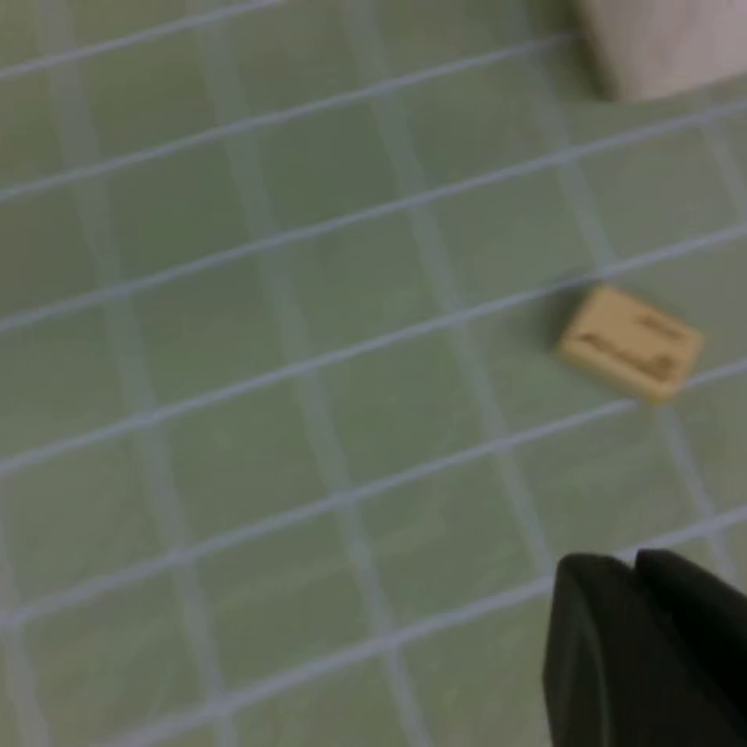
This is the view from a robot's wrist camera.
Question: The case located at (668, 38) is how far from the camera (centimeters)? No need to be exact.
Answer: The case located at (668, 38) has a depth from the camera of 29 centimeters.

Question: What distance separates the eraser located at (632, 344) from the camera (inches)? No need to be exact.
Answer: The eraser located at (632, 344) lies at roughly 11 inches from the camera.

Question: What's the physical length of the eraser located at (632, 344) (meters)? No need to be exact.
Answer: The length of the eraser located at (632, 344) is about 0.04 meters.

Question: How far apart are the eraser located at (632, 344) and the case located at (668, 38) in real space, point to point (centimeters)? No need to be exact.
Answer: A string stretched from the eraser located at (632, 344) to the case located at (668, 38) would measure 9 centimeters.

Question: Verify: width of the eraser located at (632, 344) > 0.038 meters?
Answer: no

